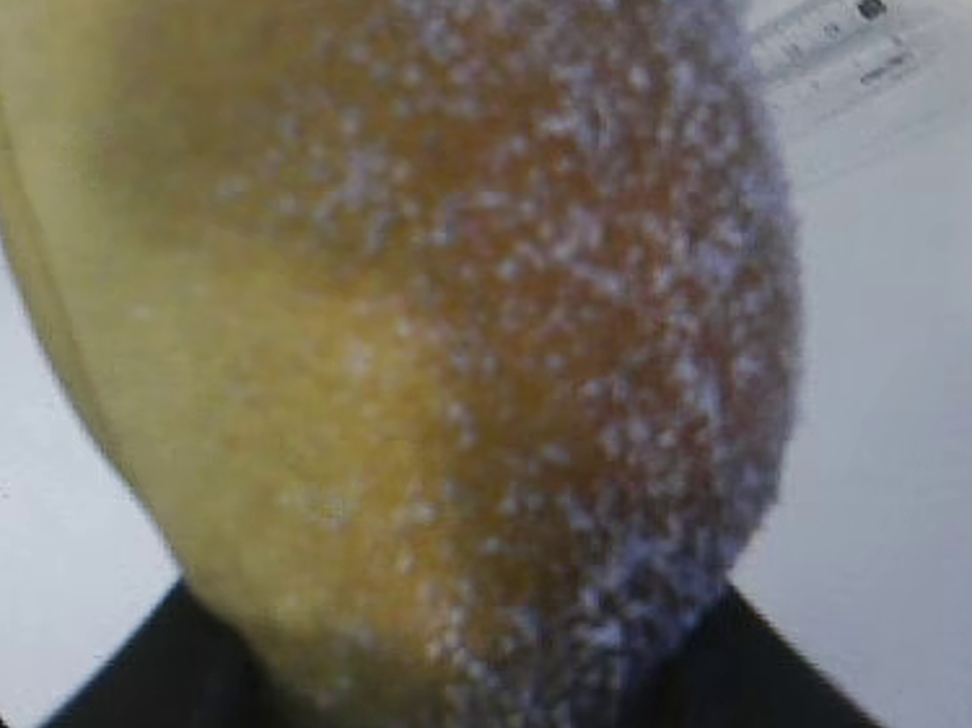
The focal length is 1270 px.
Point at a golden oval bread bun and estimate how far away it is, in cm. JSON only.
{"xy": [374, 146], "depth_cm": 7.5}
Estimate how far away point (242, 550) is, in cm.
8.2
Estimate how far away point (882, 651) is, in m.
0.270
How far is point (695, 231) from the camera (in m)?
0.082
